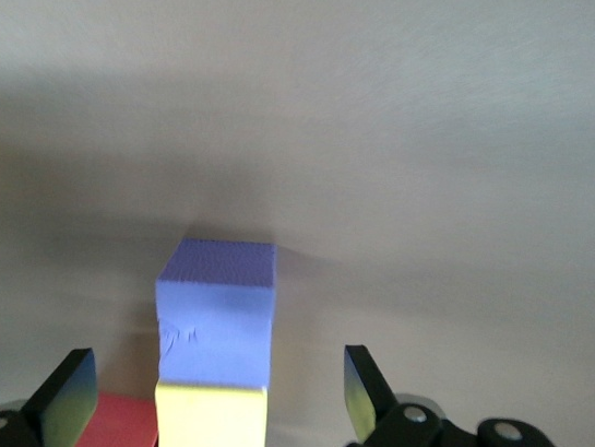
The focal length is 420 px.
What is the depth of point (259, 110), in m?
0.244
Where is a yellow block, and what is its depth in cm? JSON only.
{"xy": [207, 423], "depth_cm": 23.1}
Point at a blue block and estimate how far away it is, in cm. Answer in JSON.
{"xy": [215, 286], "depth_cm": 20.6}
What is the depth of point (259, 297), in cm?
20.5
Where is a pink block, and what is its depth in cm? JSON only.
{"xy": [120, 433], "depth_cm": 27.8}
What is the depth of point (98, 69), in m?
0.247
